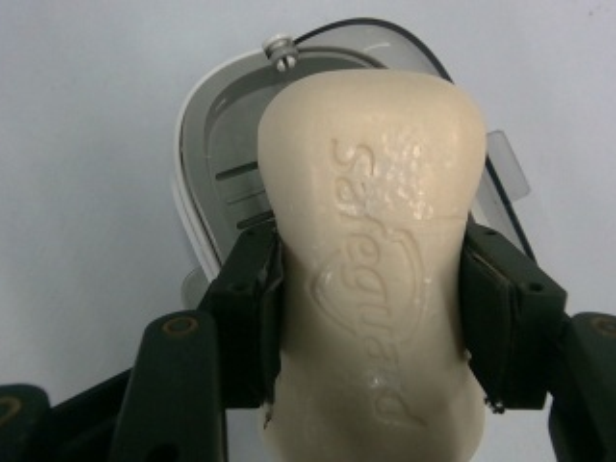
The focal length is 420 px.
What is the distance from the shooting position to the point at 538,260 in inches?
7.09

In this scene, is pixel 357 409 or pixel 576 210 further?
pixel 576 210

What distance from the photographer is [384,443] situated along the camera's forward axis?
0.08 metres

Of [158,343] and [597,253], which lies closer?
[158,343]

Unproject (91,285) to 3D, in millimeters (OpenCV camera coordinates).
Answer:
(-83, 21, 165)

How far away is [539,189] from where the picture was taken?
0.18 metres

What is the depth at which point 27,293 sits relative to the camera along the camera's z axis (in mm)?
163

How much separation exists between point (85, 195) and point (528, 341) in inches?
6.36

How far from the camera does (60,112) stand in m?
0.17

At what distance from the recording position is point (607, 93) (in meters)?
0.19

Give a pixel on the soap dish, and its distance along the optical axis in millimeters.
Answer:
(212, 181), 120 millimeters

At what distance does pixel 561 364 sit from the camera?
2.54 inches

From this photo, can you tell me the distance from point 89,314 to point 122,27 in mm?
115

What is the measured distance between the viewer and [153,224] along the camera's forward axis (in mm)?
168

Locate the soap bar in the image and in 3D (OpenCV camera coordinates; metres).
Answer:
(372,260), at (0.012, 0.006, 0.078)

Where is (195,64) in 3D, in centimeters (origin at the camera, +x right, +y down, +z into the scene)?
(-4.6, -6.9, 17.5)

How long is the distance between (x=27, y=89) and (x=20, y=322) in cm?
9.0

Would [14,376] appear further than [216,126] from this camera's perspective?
Yes
